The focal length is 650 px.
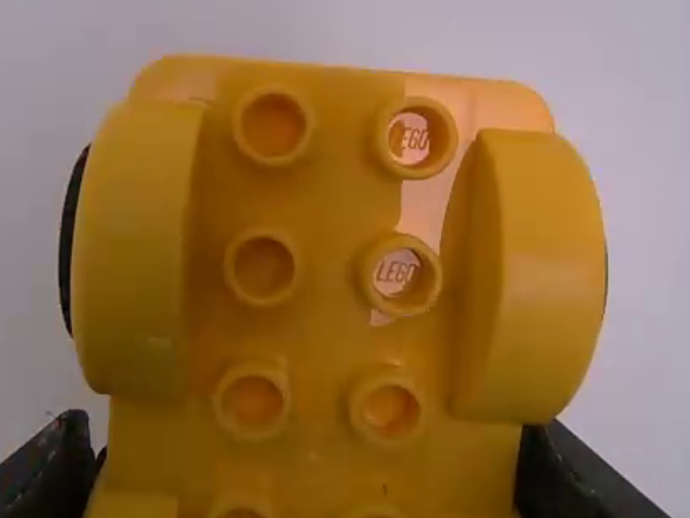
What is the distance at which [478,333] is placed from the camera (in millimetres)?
76

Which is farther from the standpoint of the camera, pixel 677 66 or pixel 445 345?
pixel 677 66

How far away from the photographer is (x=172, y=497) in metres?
0.08

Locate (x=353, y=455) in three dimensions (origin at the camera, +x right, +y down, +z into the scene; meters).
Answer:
(0.001, 0.023, 0.079)

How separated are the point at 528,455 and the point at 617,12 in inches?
5.17

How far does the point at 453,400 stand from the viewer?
8.0cm

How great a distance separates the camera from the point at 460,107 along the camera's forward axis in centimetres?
7.8

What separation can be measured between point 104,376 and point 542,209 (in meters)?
0.05

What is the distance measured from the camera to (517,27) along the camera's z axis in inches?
6.75

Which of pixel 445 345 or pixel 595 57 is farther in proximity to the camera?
pixel 595 57

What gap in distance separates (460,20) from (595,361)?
0.312ft

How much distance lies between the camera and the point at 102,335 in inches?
2.73

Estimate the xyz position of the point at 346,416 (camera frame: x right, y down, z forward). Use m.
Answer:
(0.000, 0.018, 0.079)

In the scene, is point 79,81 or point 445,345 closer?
point 445,345

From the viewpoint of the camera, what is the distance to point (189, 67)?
0.247 feet

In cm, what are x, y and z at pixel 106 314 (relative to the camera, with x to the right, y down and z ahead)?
(-2.6, 0.6, 6.8)

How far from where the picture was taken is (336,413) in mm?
78

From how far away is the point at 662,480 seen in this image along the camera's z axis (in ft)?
0.58

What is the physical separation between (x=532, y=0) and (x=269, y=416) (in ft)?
0.46

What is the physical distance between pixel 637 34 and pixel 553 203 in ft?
0.40

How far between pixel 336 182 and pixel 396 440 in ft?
0.10
